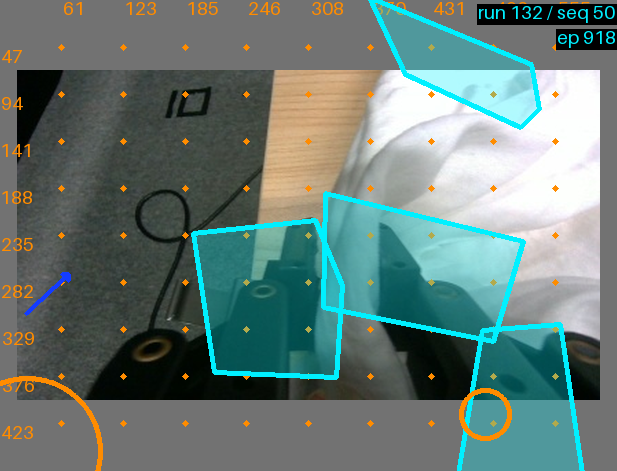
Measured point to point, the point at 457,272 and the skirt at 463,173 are 3.9cm apart.
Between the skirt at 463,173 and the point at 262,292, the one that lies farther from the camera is the skirt at 463,173.
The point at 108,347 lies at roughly 74.3cm from the camera.
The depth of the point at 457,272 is 11.0cm.
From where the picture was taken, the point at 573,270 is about 10.6cm away.
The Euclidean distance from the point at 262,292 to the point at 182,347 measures 2.2cm.
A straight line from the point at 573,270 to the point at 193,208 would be 86.7cm long.
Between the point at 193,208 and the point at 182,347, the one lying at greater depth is the point at 193,208.
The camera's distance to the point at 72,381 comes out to 72.3cm.
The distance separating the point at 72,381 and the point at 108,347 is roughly 10.8cm.
